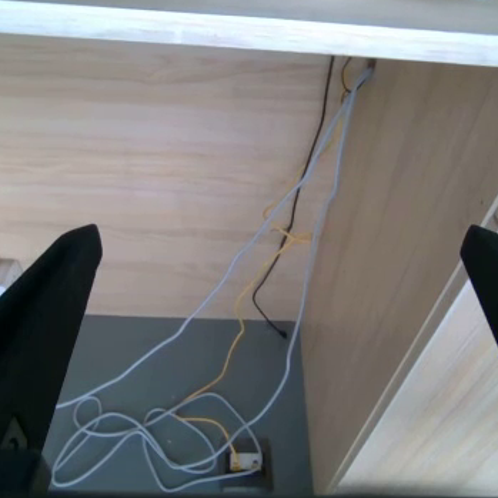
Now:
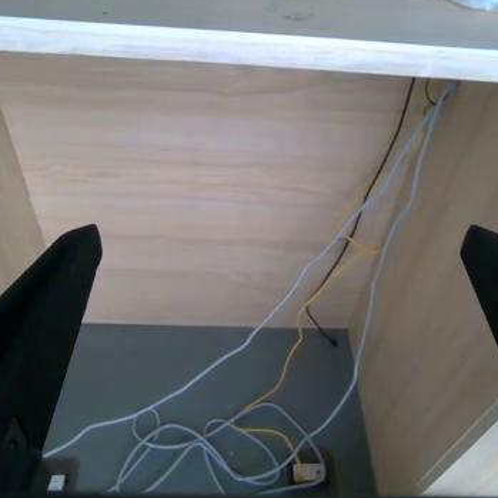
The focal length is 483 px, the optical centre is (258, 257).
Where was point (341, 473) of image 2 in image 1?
[277, 461]
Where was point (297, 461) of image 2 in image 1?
[232, 450]
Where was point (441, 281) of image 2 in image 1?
[357, 270]
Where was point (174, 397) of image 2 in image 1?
[118, 386]
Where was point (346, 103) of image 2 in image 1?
[269, 91]
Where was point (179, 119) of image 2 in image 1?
[105, 106]
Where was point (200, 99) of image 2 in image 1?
[124, 86]
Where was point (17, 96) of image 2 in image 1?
out of view
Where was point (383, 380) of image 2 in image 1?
[319, 371]
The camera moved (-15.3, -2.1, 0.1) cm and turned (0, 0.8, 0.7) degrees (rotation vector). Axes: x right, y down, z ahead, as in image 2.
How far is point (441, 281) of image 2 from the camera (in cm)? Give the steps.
Same point in image 1: (357, 270)
Lens distortion: small
Corrected for the turn = (357, 270) rotated by (0, -0.8, -0.7) degrees = (350, 269)
Parallax in x = 350 − 441 = -91 px
Pixels from centre = 350 − 258 = 92 px
Depth = (focal length × move right − pixels from centre × move ahead) / parallax = (483 × (-15.3) − 92 × 0.1) / (-91) = (-7389.9 − 9.2) / (-91) = -7399.1 / (-91) = 81.3 cm
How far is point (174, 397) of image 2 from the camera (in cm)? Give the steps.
Same point in image 1: (118, 386)
Lens distortion: small
Corrected for the turn = (118, 386) rotated by (0, -0.8, -0.7) degrees = (112, 388)
Parallax in x = 112 − 174 = -62 px
Pixels from centre = 112 − 258 = -146 px
Depth = (focal length × move right − pixels from centre × move ahead) / parallax = (483 × (-15.3) − (-146) × 0.1) / (-62) = (-7389.9 − (-14.6)) / (-62) = -7375.3 / (-62) = 119.0 cm
